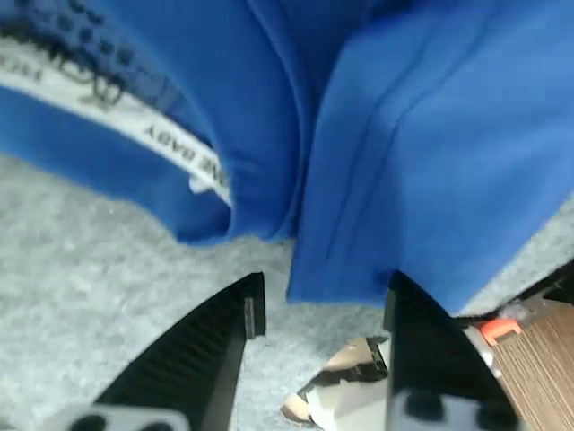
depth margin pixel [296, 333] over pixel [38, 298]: 2.0 in
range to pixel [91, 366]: 6.5 in
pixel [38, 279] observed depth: 4.9 in
